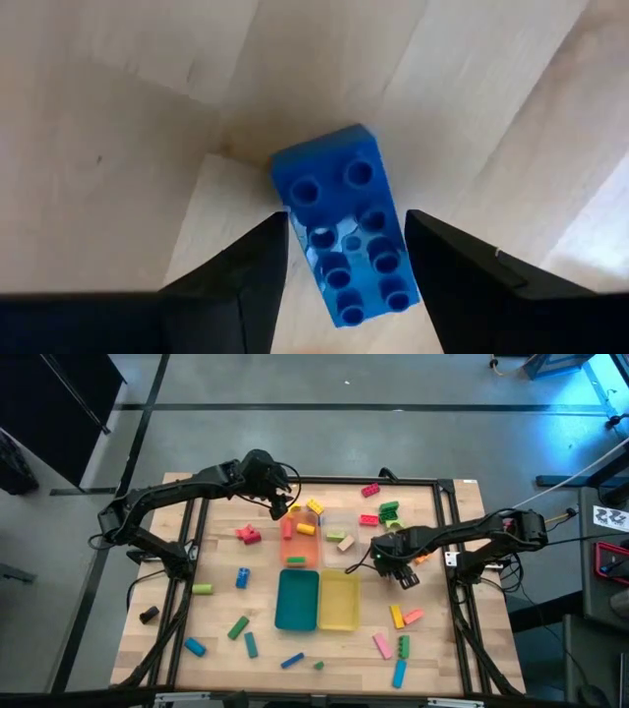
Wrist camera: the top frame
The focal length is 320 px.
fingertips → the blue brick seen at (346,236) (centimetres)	0.4
